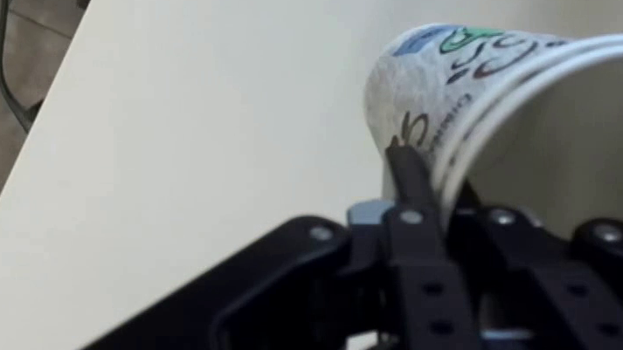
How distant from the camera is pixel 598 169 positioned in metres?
0.215

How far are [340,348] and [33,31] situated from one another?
1323mm

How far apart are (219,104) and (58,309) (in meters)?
0.202

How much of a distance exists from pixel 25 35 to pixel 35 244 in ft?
3.069

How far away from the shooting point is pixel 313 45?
0.487 m

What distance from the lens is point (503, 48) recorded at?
16.8 cm

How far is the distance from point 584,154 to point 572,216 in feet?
0.079

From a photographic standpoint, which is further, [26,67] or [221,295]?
[26,67]

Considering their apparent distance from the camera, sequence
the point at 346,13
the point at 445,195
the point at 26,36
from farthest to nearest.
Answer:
the point at 26,36, the point at 346,13, the point at 445,195

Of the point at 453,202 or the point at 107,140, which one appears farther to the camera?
the point at 107,140

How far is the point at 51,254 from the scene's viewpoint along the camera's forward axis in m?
0.490

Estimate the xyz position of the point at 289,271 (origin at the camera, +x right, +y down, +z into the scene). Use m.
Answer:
(-0.004, 0.016, 0.110)

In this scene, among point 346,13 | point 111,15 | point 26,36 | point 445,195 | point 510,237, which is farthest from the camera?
point 26,36

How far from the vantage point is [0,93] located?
129.5 centimetres

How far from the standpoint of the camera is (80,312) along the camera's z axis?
1.659 ft

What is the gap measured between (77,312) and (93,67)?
0.628 ft

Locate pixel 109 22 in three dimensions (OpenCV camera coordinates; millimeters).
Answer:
(-146, -111, 453)

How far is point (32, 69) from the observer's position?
1.295m

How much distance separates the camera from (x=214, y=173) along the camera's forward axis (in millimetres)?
498

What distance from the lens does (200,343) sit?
0.094m

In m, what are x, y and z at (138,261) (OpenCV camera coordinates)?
(-0.135, 0.067, 0.504)

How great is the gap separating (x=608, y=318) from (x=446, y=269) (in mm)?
24

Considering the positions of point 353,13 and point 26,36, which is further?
point 26,36
